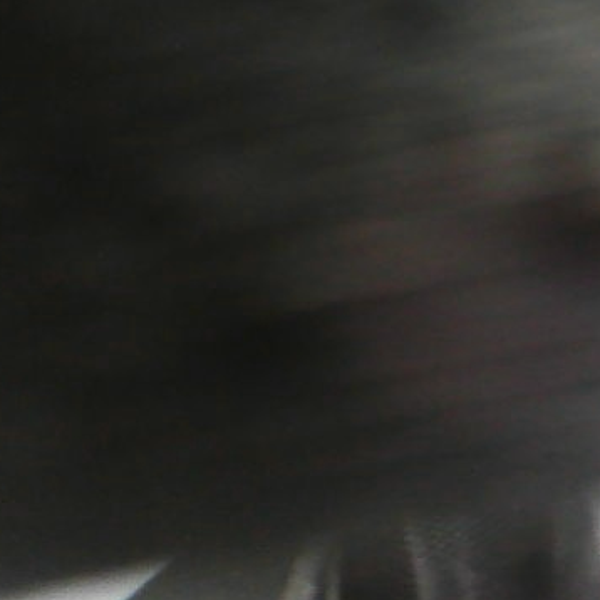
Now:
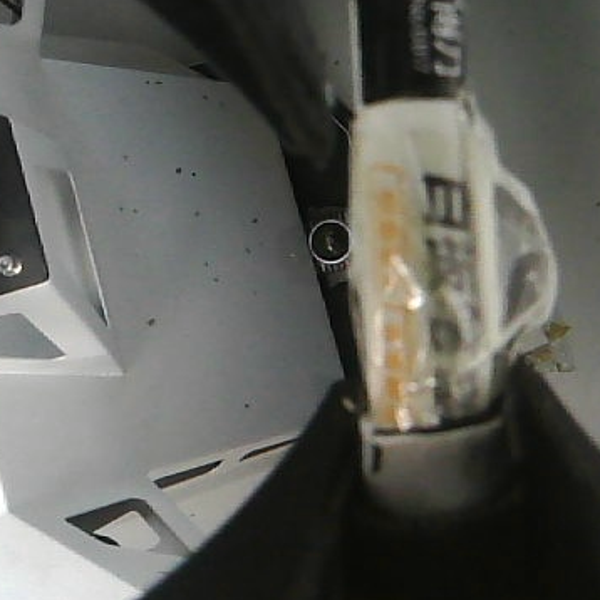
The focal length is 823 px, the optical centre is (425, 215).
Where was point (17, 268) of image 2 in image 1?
out of view
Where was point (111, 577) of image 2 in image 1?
out of view
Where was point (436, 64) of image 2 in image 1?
out of view
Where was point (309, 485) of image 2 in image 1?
on the gripper
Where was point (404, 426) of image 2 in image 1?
moved
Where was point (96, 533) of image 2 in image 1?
out of view
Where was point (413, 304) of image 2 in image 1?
out of view
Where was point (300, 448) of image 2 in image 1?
on the gripper
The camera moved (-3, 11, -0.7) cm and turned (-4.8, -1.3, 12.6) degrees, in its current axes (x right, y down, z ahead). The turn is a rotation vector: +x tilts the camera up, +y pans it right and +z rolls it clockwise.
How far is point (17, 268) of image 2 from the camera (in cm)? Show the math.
In image 1: out of view, so can't triangulate
Depth by eye ≈ 33.2 cm
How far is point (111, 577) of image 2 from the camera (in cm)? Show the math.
In image 1: out of view, so can't triangulate
Depth by eye ≈ 38.8 cm
